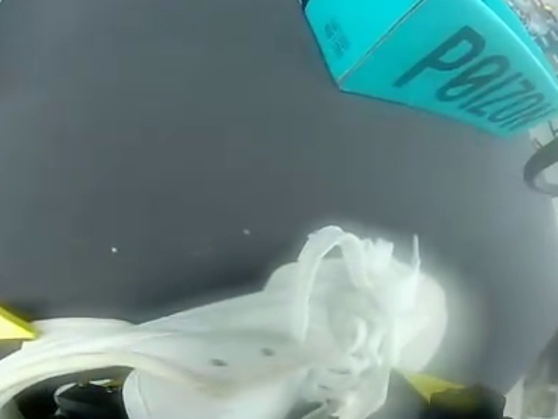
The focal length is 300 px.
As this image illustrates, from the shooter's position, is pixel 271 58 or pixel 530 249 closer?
pixel 271 58

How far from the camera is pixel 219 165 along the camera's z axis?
20.1cm

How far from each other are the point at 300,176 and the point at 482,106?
0.286m

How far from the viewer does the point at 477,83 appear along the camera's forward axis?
0.835 ft

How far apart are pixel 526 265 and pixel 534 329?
0.115m

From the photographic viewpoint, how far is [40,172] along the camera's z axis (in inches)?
6.04

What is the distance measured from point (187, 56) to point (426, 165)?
0.251m

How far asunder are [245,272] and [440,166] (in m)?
0.246

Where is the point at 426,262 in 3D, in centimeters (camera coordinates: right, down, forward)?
(13.6, 4.4, 24.8)

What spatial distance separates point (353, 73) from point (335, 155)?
8.2cm

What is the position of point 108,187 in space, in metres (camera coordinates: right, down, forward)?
(-0.108, -0.018, 0.169)

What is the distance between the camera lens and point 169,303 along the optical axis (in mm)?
163

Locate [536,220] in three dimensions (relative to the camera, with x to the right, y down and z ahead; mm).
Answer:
(476, -8, 400)

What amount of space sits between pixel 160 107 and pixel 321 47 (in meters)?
0.174

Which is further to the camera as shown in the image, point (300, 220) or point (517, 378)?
point (517, 378)

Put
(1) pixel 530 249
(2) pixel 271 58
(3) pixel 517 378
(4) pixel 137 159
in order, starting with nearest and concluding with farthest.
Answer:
(4) pixel 137 159 → (2) pixel 271 58 → (3) pixel 517 378 → (1) pixel 530 249

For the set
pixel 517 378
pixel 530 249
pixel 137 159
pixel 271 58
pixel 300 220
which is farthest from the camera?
pixel 530 249

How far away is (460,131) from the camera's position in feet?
1.112

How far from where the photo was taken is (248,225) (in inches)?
7.70

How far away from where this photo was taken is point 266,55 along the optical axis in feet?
0.811

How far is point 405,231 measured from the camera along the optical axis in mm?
247

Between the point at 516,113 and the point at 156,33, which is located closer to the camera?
the point at 156,33

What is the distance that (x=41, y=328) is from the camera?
123 millimetres
